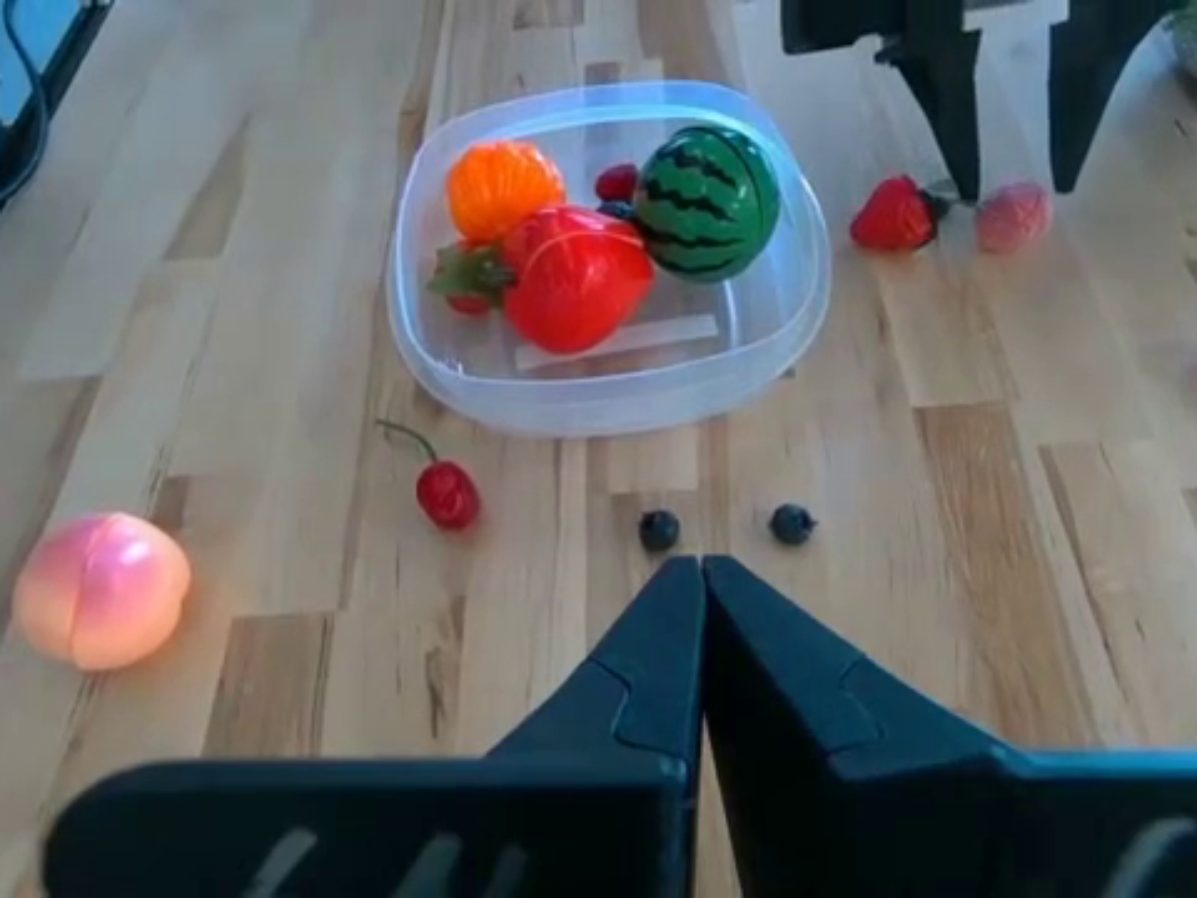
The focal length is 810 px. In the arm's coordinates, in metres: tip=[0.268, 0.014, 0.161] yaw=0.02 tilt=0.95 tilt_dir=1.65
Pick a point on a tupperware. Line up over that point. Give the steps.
Tupperware: at (564, 397)
Where the gripper would land: (711, 818)
Offset right in the picture: about -0.049 m
Offset up in the picture: about 0.152 m
Picture right, in the arm's axes = (cos(yaw), sin(yaw)) = (cos(0.02), sin(0.02)) = (1.000, 0.020)
Picture up, in the arm's axes = (-sin(yaw), cos(yaw)) = (-0.020, 1.000)
Move = offset right * picture right + offset up * picture up = -0.049 * (1.000, 0.020) + 0.152 * (-0.020, 1.000) = (-0.052, 0.151) m
New position = tip + move = (0.268, 0.014) + (-0.052, 0.151) = (0.216, 0.165) m
Length of the move = sqrt((-0.052)^2 + 0.151^2) = 0.160 m
Lined up already (within 0.02 m)? 0.160 >= 0.02, so no
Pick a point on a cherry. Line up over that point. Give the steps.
Cherry: at (445, 490)
Where the gripper would land: (711, 818)
Offset right in the picture: about -0.094 m
Offset up in the picture: about 0.113 m
Picture right, in the arm's axes = (cos(yaw), sin(yaw)) = (cos(0.02), sin(0.02)) = (1.000, 0.020)
Picture up, in the arm's axes = (-sin(yaw), cos(yaw)) = (-0.020, 1.000)
Move = offset right * picture right + offset up * picture up = -0.094 * (1.000, 0.020) + 0.113 * (-0.020, 1.000) = (-0.096, 0.111) m
New position = tip + move = (0.268, 0.014) + (-0.096, 0.111) = (0.172, 0.125) m
Length of the move = sqrt((-0.096)^2 + 0.111^2) = 0.147 m
Lined up already (within 0.02 m)? 0.147 >= 0.02, so no
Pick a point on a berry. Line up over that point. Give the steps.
Berry: at (1016, 218)
Where the gripper would land: (711, 818)
Offset right in the picture: about 0.151 m
Offset up in the picture: about 0.244 m
Picture right, in the arm's axes = (cos(yaw), sin(yaw)) = (cos(0.02), sin(0.02)) = (1.000, 0.020)
Picture up, in the arm's axes = (-sin(yaw), cos(yaw)) = (-0.020, 1.000)
Move = offset right * picture right + offset up * picture up = 0.151 * (1.000, 0.020) + 0.244 * (-0.020, 1.000) = (0.146, 0.247) m
New position = tip + move = (0.268, 0.014) + (0.146, 0.247) = (0.414, 0.261) m
Length of the move = sqrt(0.146^2 + 0.247^2) = 0.287 m
Lined up already (within 0.02 m)? 0.287 >= 0.02, so no
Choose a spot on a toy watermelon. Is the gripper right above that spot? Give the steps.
Toy watermelon: at (706, 198)
Where the gripper would land: (711, 818)
Offset right in the picture: about 0.010 m
Offset up in the picture: about 0.214 m
Picture right, in the arm's axes = (cos(yaw), sin(yaw)) = (cos(0.02), sin(0.02)) = (1.000, 0.020)
Picture up, in the arm's axes = (-sin(yaw), cos(yaw)) = (-0.020, 1.000)
Move = offset right * picture right + offset up * picture up = 0.010 * (1.000, 0.020) + 0.214 * (-0.020, 1.000) = (0.006, 0.214) m
New position = tip + move = (0.268, 0.014) + (0.006, 0.214) = (0.274, 0.228) m
Length of the move = sqrt(0.006^2 + 0.214^2) = 0.214 m
Lined up (within 0.02 m)? 0.214 >= 0.02, so no
